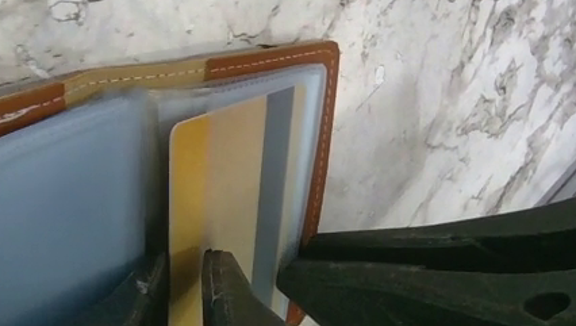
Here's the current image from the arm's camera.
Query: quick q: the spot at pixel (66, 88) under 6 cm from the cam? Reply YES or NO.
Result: NO
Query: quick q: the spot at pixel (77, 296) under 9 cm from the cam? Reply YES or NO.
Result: NO
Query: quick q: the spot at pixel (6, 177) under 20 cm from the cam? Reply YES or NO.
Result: YES
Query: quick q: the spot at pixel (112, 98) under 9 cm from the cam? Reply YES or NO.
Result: NO
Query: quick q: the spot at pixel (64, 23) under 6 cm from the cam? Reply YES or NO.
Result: NO
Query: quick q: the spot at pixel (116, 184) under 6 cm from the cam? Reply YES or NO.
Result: NO
